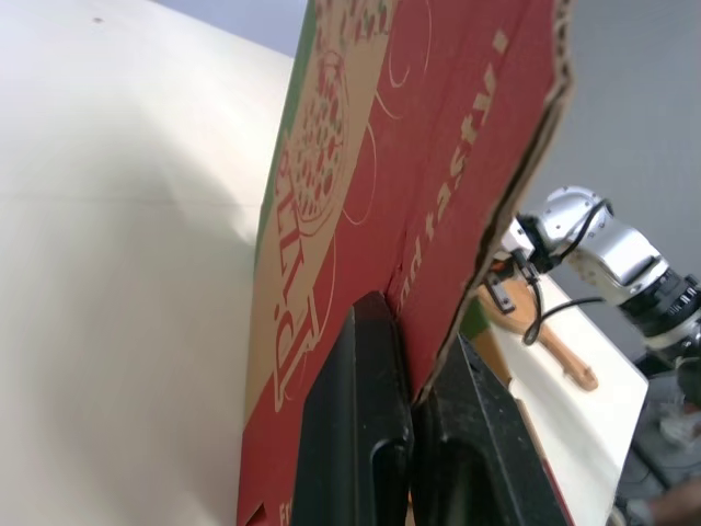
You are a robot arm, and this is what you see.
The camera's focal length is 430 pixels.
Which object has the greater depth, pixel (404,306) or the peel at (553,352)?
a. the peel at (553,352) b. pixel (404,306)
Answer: a
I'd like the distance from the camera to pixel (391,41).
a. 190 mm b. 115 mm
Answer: b
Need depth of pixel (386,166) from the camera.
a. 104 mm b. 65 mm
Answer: a
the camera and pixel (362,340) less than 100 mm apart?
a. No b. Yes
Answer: b
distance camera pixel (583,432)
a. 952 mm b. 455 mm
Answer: b
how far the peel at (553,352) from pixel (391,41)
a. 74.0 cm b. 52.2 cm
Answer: b
